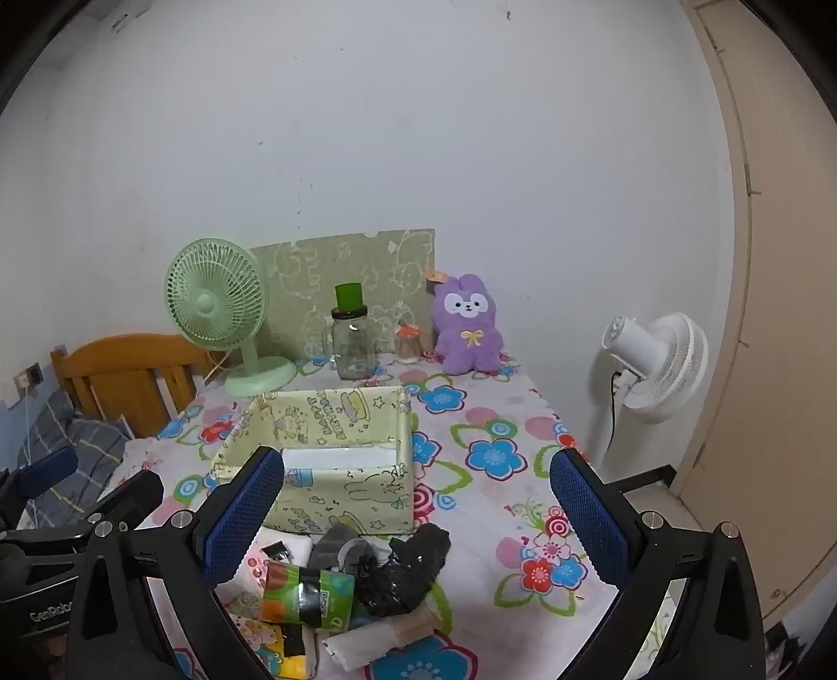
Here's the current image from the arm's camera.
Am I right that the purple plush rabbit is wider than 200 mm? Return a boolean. false
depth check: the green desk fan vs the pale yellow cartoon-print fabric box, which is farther the green desk fan
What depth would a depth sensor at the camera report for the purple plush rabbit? 633 mm
